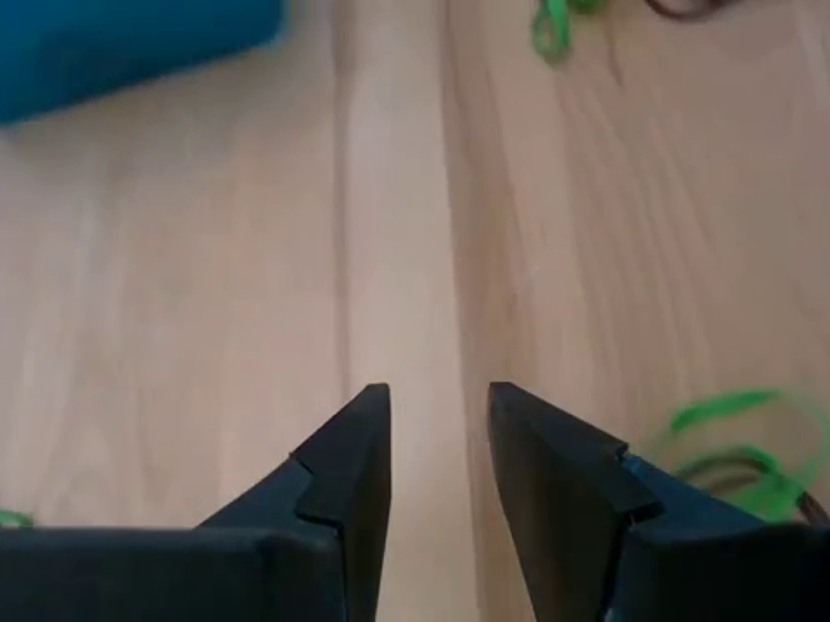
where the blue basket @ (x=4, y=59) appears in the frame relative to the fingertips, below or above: above
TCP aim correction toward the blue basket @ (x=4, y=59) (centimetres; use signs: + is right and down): [-17, -8]
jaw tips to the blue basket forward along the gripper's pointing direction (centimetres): 16
